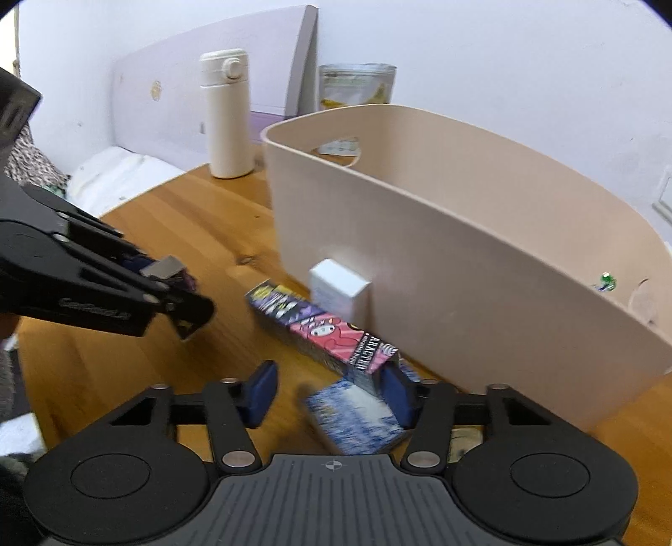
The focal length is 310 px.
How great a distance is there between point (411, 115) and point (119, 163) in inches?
59.93

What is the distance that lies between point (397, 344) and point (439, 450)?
139 millimetres

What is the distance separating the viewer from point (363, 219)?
0.153 m

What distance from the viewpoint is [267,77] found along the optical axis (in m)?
0.619

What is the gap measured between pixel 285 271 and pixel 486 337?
0.574 ft

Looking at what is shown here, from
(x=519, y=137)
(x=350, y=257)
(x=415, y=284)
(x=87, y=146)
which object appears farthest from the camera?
(x=87, y=146)

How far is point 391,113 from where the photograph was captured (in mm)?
282

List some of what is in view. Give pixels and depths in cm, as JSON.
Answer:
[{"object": "bin", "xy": [462, 251], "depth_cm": 12.4}, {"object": "long colourful cartoon box", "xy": [323, 332], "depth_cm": 17.6}, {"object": "blue patterned card box", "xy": [357, 417], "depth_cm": 15.8}]

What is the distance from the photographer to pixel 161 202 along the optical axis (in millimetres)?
359

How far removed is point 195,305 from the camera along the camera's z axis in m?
0.172

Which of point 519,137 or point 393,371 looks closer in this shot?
point 393,371

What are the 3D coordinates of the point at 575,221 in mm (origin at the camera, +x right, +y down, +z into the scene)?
(231, -71, 229)

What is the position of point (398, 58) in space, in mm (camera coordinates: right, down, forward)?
(131, -489, 501)

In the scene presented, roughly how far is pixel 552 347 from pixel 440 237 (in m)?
0.075

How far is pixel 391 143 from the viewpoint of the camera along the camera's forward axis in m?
0.305

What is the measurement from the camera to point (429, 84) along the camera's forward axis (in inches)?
19.79

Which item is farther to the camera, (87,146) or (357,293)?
(87,146)

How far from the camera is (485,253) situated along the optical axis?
117 mm
